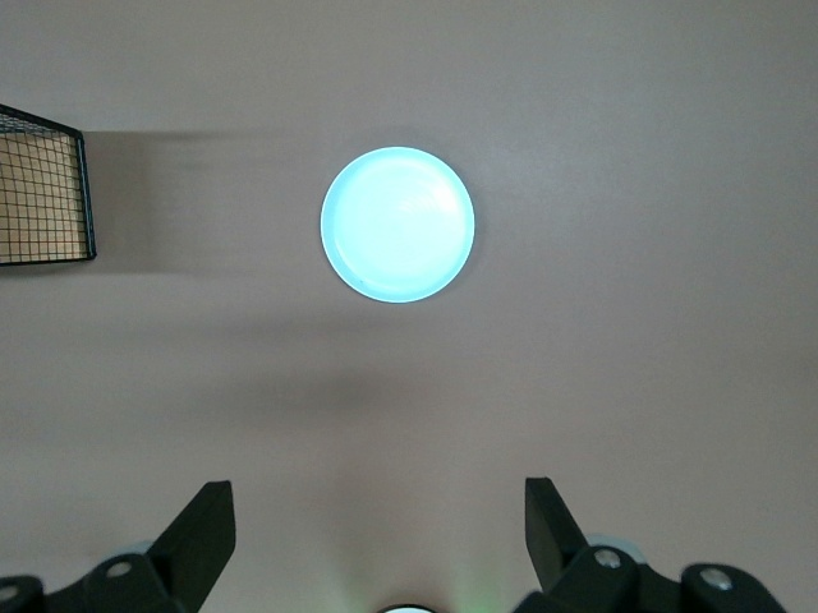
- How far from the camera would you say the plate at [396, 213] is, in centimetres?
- approximately 61.1 cm
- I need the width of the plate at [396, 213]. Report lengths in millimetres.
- approximately 187 mm
